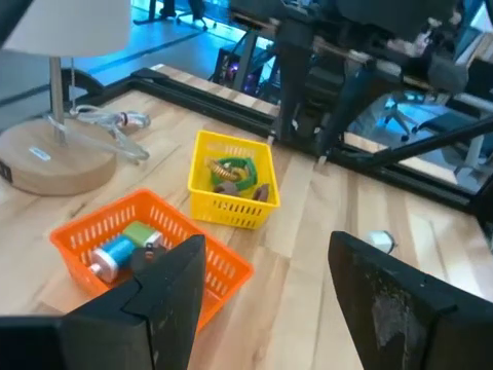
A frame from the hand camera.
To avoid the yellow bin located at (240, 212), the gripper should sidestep right.
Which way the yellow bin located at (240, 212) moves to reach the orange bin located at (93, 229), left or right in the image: left.
